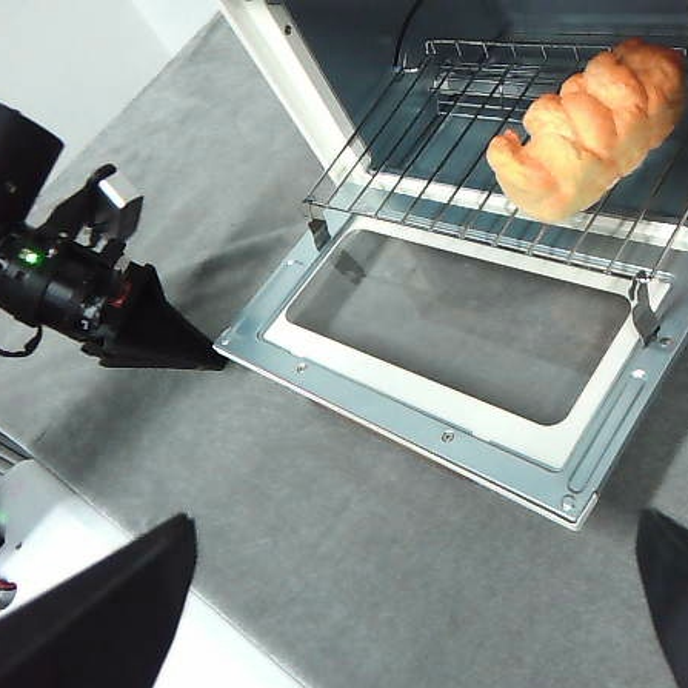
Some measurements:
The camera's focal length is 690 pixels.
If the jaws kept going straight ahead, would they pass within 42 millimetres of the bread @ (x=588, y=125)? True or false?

false

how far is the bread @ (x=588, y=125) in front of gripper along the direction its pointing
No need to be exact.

about 10 inches

